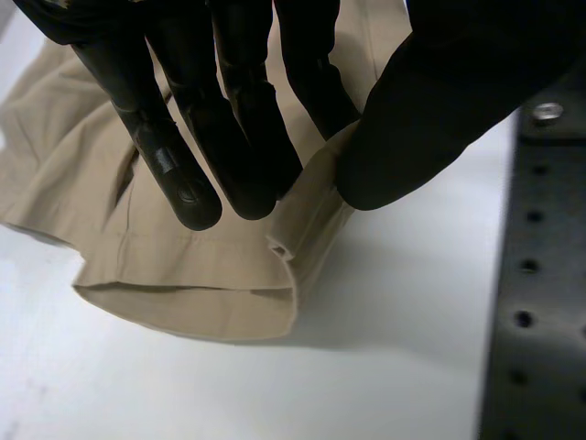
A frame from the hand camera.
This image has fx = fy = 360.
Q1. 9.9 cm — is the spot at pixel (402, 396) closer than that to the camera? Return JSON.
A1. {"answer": false}

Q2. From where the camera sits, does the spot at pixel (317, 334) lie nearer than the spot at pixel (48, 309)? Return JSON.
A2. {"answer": true}

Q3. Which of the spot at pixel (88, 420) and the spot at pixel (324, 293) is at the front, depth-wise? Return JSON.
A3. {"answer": "spot at pixel (324, 293)"}

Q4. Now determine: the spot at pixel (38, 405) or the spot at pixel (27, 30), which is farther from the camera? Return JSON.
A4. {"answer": "spot at pixel (27, 30)"}

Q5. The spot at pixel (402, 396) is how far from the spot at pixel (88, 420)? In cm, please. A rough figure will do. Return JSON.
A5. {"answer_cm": 23}

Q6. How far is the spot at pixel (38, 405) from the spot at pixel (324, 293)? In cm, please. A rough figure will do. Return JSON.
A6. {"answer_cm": 26}

